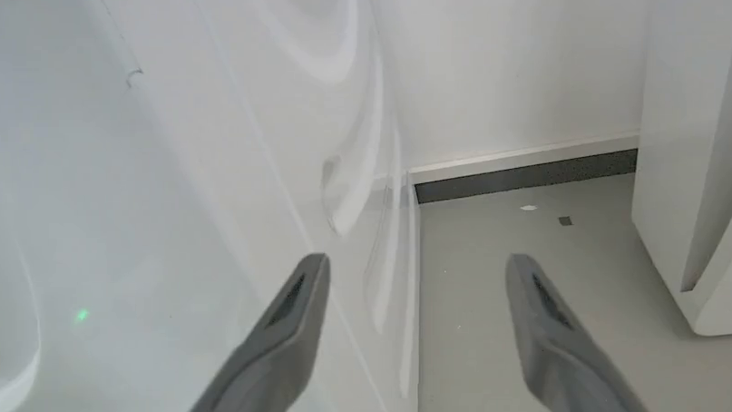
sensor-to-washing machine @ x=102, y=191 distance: 6.5 inches
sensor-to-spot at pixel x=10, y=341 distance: 10.3 inches
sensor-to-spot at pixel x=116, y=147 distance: 6.0 inches
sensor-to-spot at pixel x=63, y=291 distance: 7.8 inches
